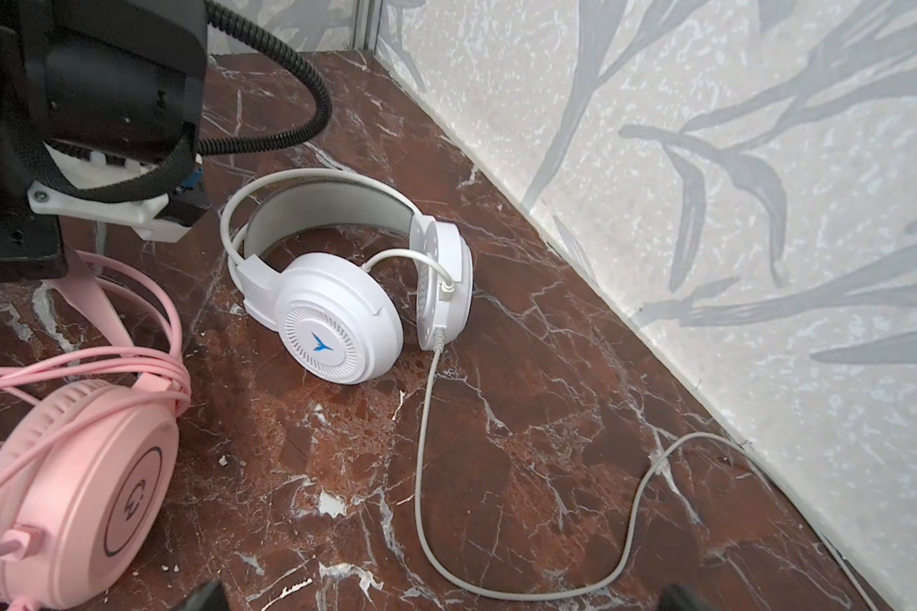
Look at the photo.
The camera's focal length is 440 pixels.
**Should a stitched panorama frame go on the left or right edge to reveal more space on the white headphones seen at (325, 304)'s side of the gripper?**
left

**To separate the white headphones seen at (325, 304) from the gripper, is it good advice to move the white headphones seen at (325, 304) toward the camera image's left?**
yes

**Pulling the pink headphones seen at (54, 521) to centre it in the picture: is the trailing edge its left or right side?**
left

